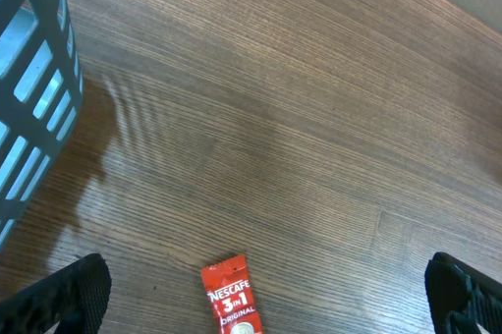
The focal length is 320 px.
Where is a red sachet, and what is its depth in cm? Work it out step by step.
Pixel: (225, 275)
Endpoints: (211, 303), (252, 293)
Apparent size = sqrt((252 - 211)^2 + (303 - 293)^2) = 42 px
Actual size: about 3.0 cm
Depth = focal length * actual size / apparent size = 320 * 3.0 / 42 = 22.9 cm
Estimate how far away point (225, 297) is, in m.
0.229
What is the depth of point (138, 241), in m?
0.226
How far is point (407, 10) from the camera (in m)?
0.363
